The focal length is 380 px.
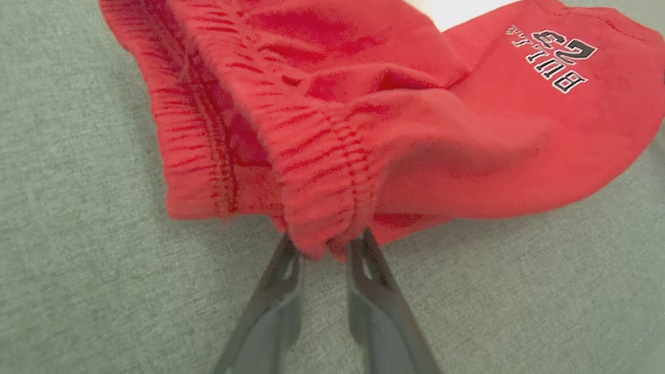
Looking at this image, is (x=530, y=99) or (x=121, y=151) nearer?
(x=121, y=151)

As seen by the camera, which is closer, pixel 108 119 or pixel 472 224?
pixel 108 119

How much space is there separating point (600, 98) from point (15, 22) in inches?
10.57

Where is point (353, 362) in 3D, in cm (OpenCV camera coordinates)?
(0.6, 5.6, 11.8)

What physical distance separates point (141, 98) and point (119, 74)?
14 mm

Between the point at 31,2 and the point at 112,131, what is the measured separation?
0.076 metres

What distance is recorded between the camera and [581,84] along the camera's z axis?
0.204 m

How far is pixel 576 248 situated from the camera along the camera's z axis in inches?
6.88

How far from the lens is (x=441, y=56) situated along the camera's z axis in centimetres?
15.7

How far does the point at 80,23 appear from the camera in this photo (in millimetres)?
145

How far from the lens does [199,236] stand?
0.119m

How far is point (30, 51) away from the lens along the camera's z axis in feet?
0.434

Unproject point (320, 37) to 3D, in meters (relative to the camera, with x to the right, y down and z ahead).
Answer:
(-0.004, -0.051, 0.127)

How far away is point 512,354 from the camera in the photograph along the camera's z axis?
138 mm

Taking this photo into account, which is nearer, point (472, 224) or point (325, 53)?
point (325, 53)

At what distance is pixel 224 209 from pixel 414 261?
2.97 inches

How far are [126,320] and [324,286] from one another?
6.0 cm

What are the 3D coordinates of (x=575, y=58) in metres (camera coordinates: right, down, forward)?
(0.138, -0.074, 0.217)

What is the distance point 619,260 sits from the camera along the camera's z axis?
7.11 inches

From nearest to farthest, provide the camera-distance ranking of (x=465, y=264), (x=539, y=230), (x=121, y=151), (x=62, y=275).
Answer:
1. (x=62, y=275)
2. (x=121, y=151)
3. (x=465, y=264)
4. (x=539, y=230)

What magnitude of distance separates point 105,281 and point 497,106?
0.174m

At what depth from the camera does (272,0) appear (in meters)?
0.116

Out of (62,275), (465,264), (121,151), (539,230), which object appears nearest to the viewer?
(62,275)
